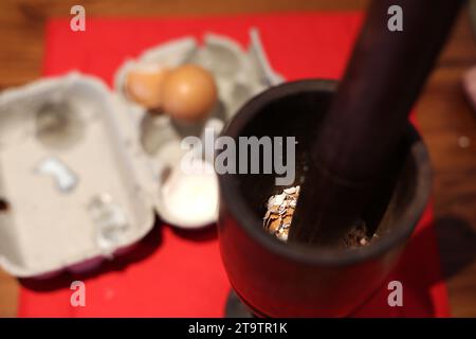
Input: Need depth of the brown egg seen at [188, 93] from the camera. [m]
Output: 0.761 m
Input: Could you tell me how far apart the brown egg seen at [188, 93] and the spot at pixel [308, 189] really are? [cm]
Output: 25.2 cm
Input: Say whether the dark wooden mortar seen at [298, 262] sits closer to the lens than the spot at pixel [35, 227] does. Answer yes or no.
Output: Yes
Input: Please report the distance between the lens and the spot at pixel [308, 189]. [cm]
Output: 53.4 cm
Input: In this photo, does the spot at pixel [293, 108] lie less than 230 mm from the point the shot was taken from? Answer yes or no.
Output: No
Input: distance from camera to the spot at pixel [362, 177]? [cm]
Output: 50.7 cm
